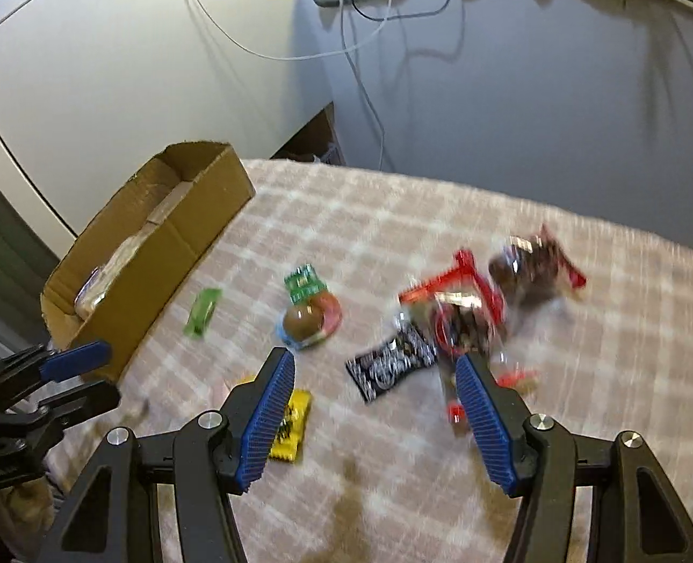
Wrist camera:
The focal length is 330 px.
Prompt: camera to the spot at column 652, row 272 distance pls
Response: 16.8 centimetres

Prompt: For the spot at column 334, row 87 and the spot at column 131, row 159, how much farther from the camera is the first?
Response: 31.2 centimetres

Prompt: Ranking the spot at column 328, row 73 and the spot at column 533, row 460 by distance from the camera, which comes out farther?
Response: the spot at column 328, row 73

